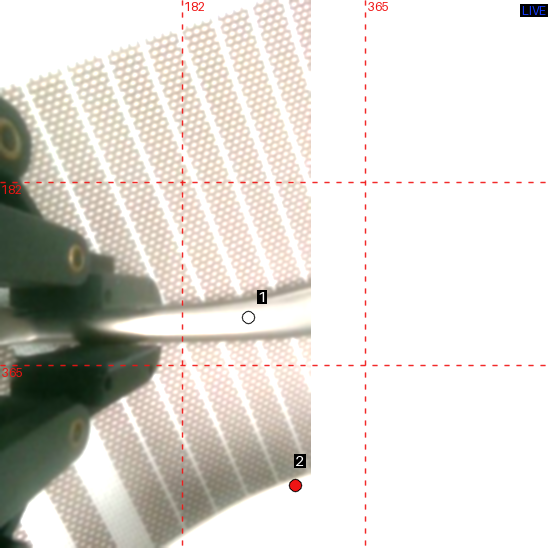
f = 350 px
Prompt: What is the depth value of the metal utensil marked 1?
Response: 105 millimeters

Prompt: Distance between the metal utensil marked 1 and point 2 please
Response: 46 millimeters

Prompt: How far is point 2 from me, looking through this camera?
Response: 86 millimeters

